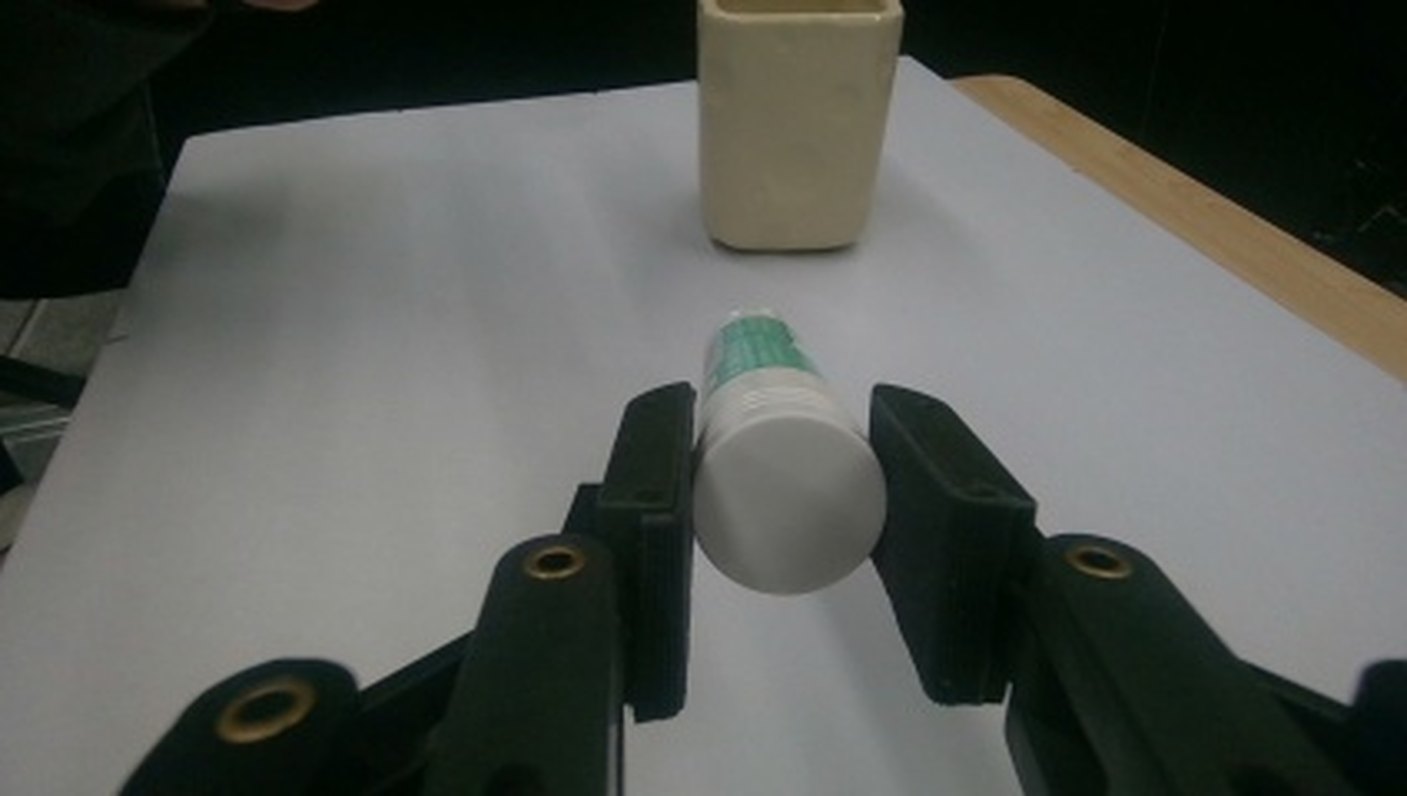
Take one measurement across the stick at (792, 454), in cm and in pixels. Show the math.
True size ≈ 2.0 cm
Opposite edges: (698, 454), (871, 454)
Size in pixels = 871 - 698 = 173 px
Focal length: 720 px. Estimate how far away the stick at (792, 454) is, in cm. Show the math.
Depth = focal length * true size / size in pixels = 720 * 2.0 / 173 = 8.3 cm
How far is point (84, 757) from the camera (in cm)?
17.7
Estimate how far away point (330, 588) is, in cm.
21.3
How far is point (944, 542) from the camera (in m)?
0.07
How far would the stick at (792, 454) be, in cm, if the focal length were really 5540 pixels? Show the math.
Depth = focal length * true size / size in pixels = 5540 * 2.0 / 173 = 64.0 cm
